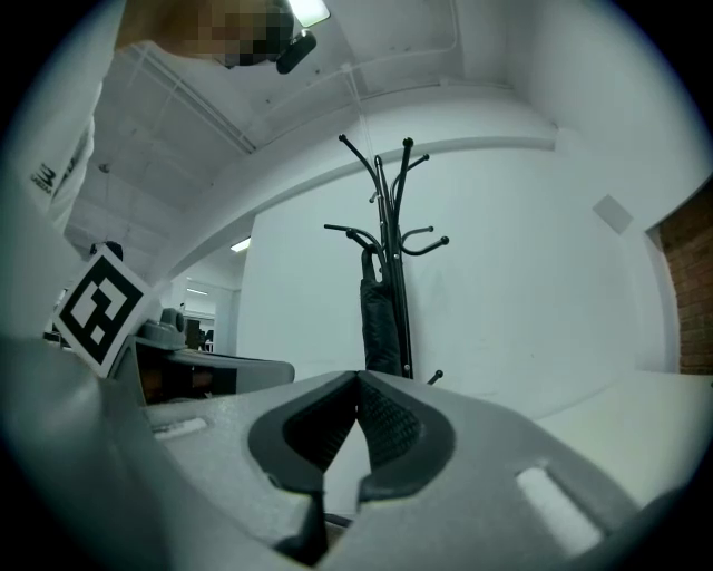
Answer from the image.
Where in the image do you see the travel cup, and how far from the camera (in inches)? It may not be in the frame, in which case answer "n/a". n/a
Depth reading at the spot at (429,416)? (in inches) about 2.2 inches
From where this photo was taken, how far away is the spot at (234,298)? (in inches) about 130.7 inches
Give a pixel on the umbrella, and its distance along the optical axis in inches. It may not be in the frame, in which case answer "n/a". (379,318), 11.9 inches
